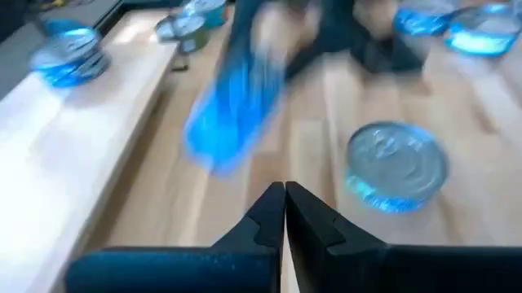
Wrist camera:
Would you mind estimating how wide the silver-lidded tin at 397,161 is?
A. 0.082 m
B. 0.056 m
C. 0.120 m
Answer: A.
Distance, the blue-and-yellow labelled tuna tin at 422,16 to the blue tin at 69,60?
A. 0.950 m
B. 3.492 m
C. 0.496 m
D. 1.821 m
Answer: C.
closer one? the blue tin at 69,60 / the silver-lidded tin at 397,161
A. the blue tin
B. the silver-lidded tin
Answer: B.
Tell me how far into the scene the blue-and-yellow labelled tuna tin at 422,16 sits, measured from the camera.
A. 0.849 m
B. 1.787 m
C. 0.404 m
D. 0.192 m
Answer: C.
